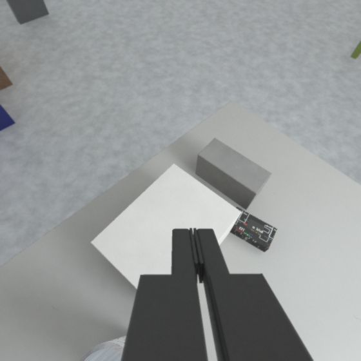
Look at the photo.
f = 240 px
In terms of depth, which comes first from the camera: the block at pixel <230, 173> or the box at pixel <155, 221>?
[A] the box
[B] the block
A
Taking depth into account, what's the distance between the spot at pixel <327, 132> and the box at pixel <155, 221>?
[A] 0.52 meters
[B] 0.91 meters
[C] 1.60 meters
C
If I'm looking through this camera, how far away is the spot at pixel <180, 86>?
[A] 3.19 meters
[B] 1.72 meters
B
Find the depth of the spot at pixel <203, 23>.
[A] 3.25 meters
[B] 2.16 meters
B
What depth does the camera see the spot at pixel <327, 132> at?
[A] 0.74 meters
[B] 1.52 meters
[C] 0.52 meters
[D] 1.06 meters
B
